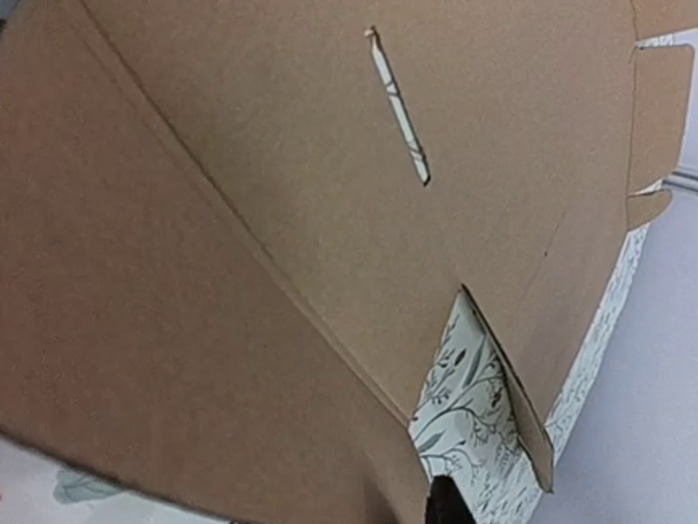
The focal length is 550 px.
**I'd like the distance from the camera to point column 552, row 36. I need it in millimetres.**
220 mm

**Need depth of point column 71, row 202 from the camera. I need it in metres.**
0.079 m

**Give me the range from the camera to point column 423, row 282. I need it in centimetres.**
19.1 cm

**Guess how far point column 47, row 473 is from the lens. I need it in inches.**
3.7 in

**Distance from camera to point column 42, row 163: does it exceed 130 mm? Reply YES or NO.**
NO

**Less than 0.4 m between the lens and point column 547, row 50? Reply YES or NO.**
YES

